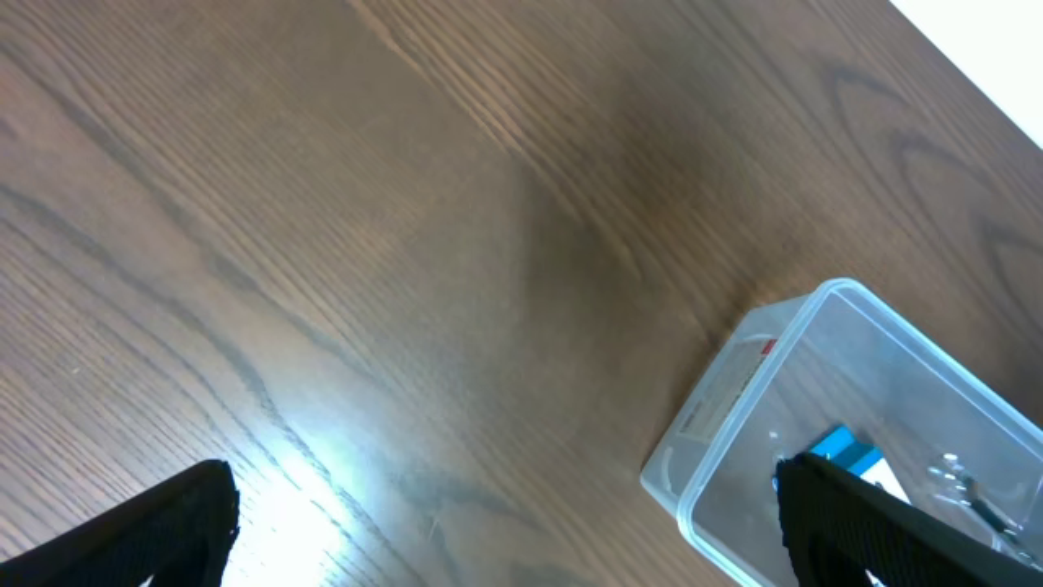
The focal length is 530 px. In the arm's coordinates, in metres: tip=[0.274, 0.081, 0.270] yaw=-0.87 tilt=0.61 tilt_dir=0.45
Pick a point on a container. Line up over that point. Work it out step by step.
Container: at (823, 366)
Where the gripper would land: (453, 394)
Gap right in the picture ≈ 0.289 m
Gap up in the picture ≈ 0.022 m
Picture right, in the arm's axes = (cos(yaw), sin(yaw)) = (cos(-0.87), sin(-0.87)) = (0.645, -0.764)
Picture up, in the arm's axes = (-sin(yaw), cos(yaw)) = (0.764, 0.645)
Move = gap right × picture right + gap up × picture up = 0.289 × (0.645, -0.764) + 0.022 × (0.764, 0.645) = (0.203, -0.207) m
Goal = tip + move = (0.274, 0.081) + (0.203, -0.207) = (0.477, -0.126) m
Distance to move = √(0.203² + (-0.207)²) = 0.290 m
Lined up before moving (within 0.02 m)? 0.290 ≥ 0.02, so no
